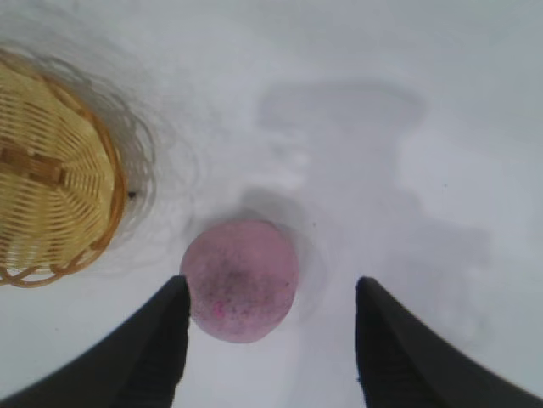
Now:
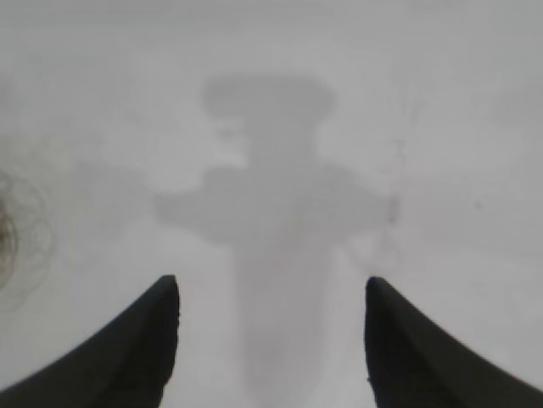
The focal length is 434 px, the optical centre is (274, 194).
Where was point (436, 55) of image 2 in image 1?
out of view
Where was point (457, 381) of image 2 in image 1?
on the gripper
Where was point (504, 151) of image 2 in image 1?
out of view
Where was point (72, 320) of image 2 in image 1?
hidden
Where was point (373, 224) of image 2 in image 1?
out of view
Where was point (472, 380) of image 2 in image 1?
on the gripper
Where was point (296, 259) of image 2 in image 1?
hidden
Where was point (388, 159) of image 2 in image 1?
out of view
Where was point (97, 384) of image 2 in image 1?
on the gripper
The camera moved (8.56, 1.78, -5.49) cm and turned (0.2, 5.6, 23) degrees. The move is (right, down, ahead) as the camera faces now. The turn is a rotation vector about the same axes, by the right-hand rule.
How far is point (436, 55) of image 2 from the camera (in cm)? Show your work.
Match in image 1: out of view, so can't triangulate
Estimated depth ≈ 32.7 cm
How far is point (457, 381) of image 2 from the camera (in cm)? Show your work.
Match in image 1: it moves with the camera, so can't triangulate
Estimated depth ≈ 7.4 cm
